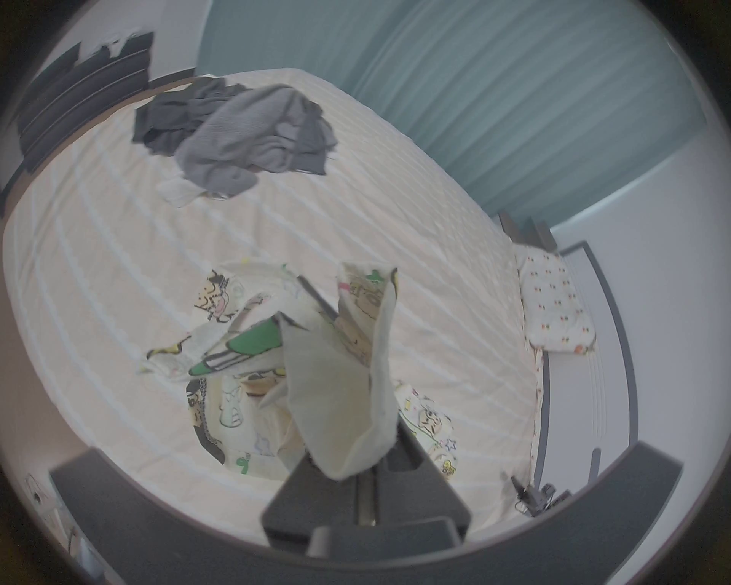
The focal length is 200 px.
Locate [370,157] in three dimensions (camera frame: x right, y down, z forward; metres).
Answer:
(0.019, -0.448, 0.573)

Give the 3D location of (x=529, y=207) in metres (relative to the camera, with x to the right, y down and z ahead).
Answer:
(1.254, -0.645, 1.150)

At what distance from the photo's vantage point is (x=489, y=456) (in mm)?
379

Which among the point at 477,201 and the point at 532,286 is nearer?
the point at 532,286

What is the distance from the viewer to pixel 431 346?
1.315ft

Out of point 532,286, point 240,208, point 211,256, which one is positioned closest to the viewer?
point 211,256

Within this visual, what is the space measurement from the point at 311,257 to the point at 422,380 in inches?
12.31

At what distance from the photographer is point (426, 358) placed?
1.248ft

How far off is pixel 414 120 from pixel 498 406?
150.6cm

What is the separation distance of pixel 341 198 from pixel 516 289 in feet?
2.93

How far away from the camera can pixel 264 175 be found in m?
0.35

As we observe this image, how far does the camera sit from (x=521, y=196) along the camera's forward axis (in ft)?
3.63

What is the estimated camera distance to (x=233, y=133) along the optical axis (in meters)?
0.23

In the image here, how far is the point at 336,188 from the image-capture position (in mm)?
436

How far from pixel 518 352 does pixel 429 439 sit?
1.949 feet

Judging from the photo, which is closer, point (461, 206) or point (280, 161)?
point (280, 161)

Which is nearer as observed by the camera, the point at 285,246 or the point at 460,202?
the point at 285,246

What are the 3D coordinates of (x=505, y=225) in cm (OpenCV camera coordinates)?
(102.0, -48.8, 120.0)

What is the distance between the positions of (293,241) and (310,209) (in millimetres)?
92

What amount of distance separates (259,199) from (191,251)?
0.16 meters

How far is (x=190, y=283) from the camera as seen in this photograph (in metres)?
0.22

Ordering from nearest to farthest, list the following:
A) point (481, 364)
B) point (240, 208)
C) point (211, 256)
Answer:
point (211, 256), point (240, 208), point (481, 364)

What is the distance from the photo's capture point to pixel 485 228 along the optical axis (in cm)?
87.9
